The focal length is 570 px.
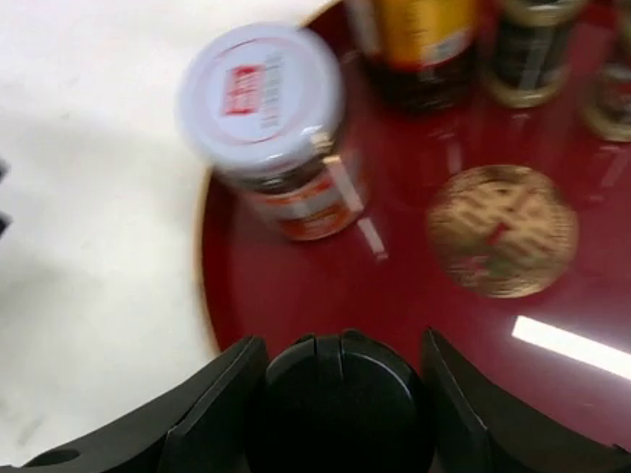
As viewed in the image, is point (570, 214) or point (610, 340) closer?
point (610, 340)

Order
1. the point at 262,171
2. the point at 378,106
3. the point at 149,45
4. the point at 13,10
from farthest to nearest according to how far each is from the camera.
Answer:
1. the point at 13,10
2. the point at 149,45
3. the point at 378,106
4. the point at 262,171

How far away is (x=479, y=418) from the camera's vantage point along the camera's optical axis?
8.4 cm

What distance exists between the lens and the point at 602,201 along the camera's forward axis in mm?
272

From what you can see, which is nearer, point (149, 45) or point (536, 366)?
point (536, 366)

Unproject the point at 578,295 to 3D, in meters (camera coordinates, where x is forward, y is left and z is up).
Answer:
(0.261, -0.125, -0.028)

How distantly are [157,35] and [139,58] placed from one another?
0.72 inches

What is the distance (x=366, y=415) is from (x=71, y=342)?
248 millimetres

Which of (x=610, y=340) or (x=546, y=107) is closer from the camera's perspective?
(x=610, y=340)

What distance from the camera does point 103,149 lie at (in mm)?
350

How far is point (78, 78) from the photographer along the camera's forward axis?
37.0 centimetres

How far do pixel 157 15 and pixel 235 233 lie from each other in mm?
161

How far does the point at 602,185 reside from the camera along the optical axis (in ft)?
0.900

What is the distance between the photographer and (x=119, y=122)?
13.89 inches

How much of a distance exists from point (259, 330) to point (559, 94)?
0.651 feet

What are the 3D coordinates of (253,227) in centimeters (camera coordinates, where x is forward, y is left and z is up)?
(30.7, 3.2, 0.4)

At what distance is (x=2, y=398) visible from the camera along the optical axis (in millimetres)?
314

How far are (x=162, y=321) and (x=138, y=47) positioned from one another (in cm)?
17.5

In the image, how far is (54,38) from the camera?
0.384 m

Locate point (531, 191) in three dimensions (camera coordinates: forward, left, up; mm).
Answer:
(281, -109, 23)

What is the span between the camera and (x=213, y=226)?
11.84 inches

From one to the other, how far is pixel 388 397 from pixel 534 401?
16.7cm

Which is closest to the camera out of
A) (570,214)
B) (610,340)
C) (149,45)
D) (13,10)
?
(610,340)
